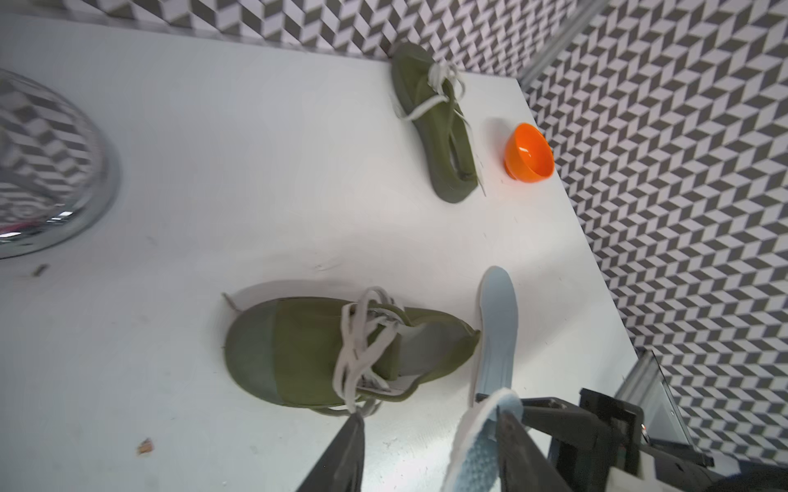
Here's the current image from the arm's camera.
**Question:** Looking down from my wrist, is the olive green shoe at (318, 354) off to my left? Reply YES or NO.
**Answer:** YES

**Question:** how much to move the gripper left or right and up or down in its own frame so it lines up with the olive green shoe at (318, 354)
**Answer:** The sideways and vertical offset from the gripper's axis to the olive green shoe at (318, 354) is 3.1 inches left and 3.7 inches down.

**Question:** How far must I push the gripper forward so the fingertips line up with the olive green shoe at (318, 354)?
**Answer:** The forward distance from the fingertips along the approach axis to the olive green shoe at (318, 354) is 4.6 inches.

